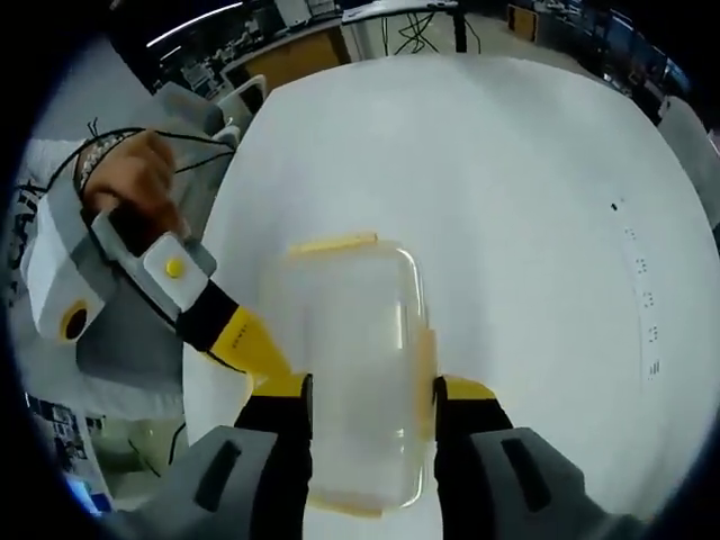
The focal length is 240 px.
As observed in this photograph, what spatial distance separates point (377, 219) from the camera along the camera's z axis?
0.23 m

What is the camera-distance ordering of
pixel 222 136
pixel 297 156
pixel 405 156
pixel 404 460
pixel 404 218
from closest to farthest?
pixel 404 460, pixel 404 218, pixel 405 156, pixel 297 156, pixel 222 136

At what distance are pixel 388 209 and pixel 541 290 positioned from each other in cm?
17.0

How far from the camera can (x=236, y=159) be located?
0.35 m

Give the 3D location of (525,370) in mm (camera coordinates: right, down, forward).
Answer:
(132, 82, 156)

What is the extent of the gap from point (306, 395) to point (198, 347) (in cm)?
4.9

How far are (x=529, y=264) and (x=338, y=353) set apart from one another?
191mm

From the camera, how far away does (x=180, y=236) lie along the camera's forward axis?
0.234ft

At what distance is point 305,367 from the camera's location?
0.643 feet

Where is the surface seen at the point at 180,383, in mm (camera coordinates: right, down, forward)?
(-265, 154, 229)

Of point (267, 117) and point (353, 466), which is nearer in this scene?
point (353, 466)

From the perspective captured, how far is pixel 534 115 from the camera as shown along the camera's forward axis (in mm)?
246

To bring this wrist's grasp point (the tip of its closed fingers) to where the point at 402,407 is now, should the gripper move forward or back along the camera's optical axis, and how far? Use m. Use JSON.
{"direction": "forward", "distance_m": 0.041}

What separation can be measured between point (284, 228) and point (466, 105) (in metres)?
0.32

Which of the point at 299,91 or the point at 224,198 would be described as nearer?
the point at 224,198

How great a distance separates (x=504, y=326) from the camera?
173mm

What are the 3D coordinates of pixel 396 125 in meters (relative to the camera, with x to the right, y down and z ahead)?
(0.038, -0.205, 0.283)

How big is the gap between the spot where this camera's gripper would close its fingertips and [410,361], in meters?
0.06

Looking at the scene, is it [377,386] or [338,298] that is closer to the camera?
[377,386]

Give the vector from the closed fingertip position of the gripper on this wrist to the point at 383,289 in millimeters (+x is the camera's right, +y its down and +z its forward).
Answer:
(1, -41, 80)

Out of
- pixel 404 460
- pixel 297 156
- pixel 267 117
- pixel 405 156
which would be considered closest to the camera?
pixel 404 460

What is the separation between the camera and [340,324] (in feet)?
0.67

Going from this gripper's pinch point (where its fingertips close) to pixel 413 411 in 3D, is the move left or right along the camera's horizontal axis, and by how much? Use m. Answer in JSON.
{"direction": "right", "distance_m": 0.024}

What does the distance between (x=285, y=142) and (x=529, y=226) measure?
0.36 metres

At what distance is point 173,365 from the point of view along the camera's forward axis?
0.23m

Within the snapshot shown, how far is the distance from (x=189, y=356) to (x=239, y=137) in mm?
652

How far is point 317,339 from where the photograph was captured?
0.20 metres
